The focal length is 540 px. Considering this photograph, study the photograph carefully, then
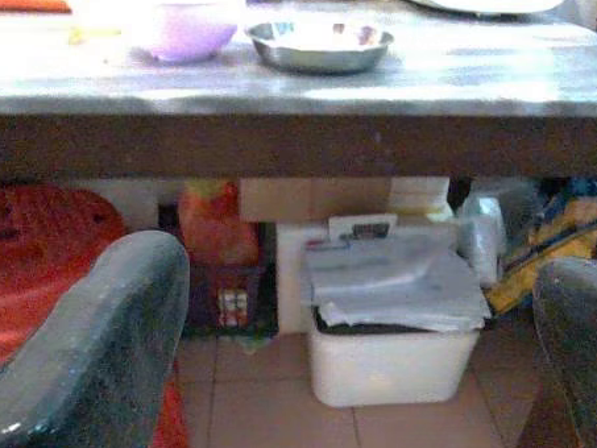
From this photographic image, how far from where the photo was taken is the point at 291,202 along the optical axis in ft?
3.462

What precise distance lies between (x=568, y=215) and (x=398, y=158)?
554mm

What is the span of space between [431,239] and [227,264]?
427 mm

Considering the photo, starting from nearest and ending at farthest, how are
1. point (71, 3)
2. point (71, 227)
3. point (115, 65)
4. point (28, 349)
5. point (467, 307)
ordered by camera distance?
1. point (28, 349)
2. point (115, 65)
3. point (71, 3)
4. point (71, 227)
5. point (467, 307)

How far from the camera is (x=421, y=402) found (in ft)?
3.474

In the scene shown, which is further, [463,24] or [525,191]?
[525,191]

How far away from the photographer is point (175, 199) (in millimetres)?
1233

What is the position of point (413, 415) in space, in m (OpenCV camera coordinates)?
(0.225, 0.376, 1.035)

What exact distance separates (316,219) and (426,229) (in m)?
0.223

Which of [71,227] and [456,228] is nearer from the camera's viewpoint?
[71,227]

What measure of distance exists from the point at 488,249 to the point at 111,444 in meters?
1.068

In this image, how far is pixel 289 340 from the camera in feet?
3.993

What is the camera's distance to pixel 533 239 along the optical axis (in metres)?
1.004

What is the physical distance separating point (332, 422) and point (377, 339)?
0.689ft

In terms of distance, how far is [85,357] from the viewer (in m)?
0.064

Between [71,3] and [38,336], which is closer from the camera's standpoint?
[38,336]

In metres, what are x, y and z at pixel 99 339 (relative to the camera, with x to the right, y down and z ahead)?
(-0.024, 0.014, 0.067)

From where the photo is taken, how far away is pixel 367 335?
928 millimetres

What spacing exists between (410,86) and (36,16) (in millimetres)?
533

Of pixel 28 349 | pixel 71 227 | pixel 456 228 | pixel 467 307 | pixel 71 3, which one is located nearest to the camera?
pixel 28 349

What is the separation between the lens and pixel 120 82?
19.32 inches

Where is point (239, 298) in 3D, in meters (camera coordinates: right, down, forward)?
(-0.128, 0.163, 1.182)

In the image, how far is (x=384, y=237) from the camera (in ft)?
3.469
